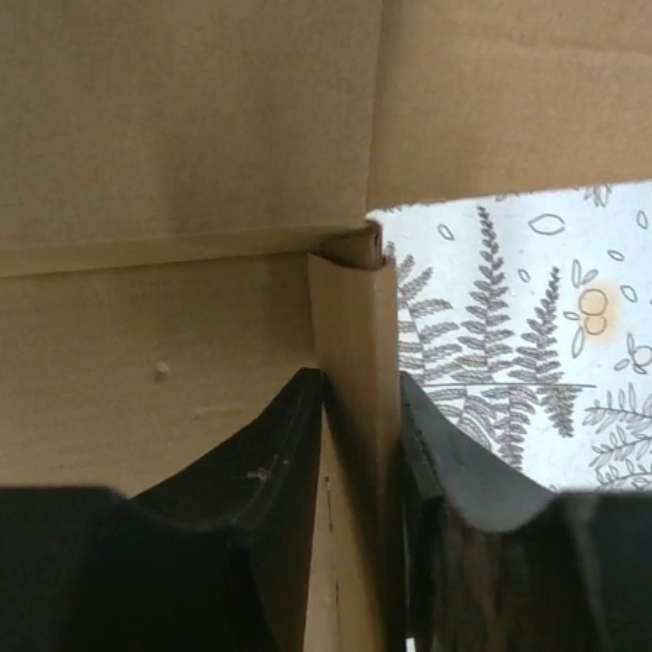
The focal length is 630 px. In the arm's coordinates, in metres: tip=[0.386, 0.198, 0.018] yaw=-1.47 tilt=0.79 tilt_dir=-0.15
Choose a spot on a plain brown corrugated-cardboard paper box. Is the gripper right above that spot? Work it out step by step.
Plain brown corrugated-cardboard paper box: at (133, 122)
Going straight down, the gripper lands at: (353, 386)
Gap right in the picture ≈ -0.043 m
Gap up in the picture ≈ 0.053 m
Picture right, in the arm's axes = (cos(yaw), sin(yaw)) = (cos(-1.47), sin(-1.47)) = (0.101, -0.995)
Picture up, in the arm's axes = (-sin(yaw), cos(yaw)) = (0.995, 0.101)
Move = gap right · picture right + gap up · picture up = -0.043 · (0.101, -0.995) + 0.053 · (0.995, 0.101) = (0.048, 0.048) m
Goal = tip + move = (0.386, 0.198) + (0.048, 0.048) = (0.434, 0.246) m
Length of the move = √(0.048² + 0.048²) = 0.068 m
Lined up (within 0.02 m)? 0.068 ≥ 0.02, so no
